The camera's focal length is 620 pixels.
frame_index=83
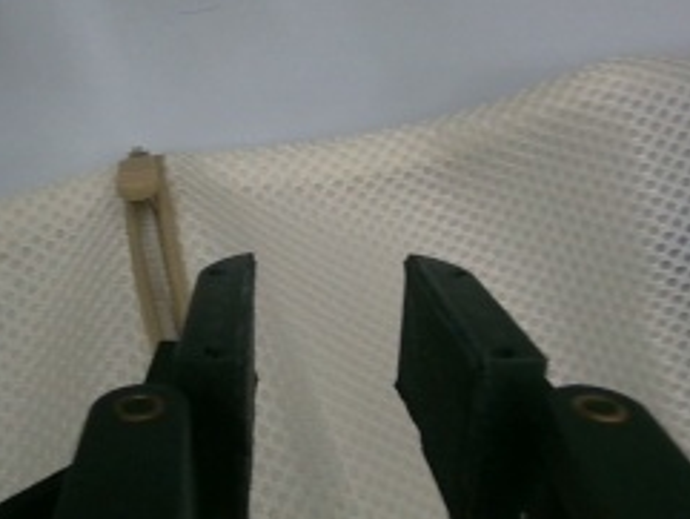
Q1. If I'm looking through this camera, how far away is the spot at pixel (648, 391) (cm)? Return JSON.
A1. {"answer_cm": 18.1}

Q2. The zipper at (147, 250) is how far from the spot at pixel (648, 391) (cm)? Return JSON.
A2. {"answer_cm": 14.4}

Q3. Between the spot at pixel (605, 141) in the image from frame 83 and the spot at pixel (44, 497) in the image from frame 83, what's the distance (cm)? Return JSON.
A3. {"answer_cm": 17.3}

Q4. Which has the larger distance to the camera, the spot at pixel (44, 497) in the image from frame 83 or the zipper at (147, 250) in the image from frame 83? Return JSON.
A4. {"answer": "zipper at (147, 250) in the image from frame 83"}

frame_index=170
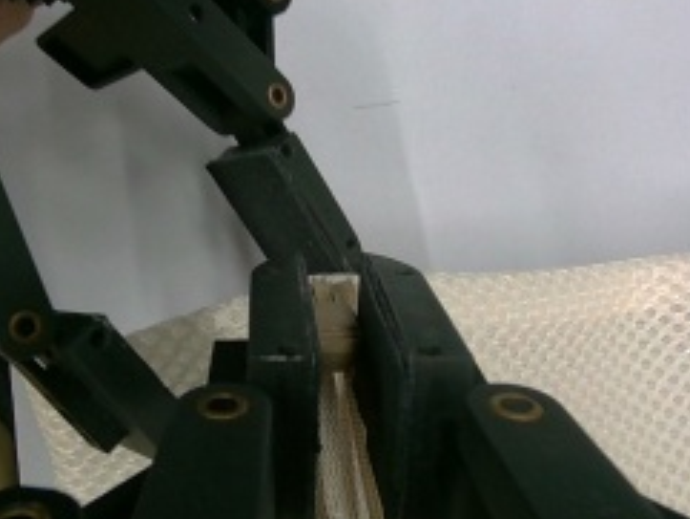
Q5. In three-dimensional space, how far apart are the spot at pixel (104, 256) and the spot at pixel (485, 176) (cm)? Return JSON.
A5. {"answer_cm": 11.3}

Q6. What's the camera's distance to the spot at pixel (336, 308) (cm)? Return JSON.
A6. {"answer_cm": 9.5}

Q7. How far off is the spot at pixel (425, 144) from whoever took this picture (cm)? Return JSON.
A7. {"answer_cm": 18.7}

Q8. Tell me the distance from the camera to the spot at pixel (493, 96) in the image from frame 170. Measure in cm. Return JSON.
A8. {"answer_cm": 19.2}

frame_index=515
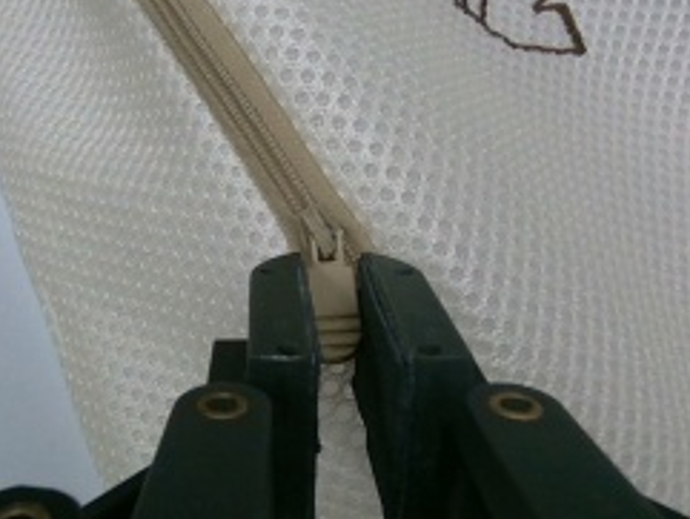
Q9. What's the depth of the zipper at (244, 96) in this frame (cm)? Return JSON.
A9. {"answer_cm": 10.4}

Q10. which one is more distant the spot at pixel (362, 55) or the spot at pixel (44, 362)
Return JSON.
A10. {"answer": "spot at pixel (44, 362)"}

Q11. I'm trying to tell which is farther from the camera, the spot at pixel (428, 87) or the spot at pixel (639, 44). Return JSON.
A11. {"answer": "spot at pixel (639, 44)"}

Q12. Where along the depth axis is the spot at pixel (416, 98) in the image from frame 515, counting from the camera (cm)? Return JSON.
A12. {"answer_cm": 11.9}

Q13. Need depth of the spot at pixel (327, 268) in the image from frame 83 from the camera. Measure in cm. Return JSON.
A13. {"answer_cm": 18.0}

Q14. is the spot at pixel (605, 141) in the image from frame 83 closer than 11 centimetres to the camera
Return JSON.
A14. {"answer": false}

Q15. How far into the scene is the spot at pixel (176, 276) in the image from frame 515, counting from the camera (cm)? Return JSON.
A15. {"answer_cm": 11.0}

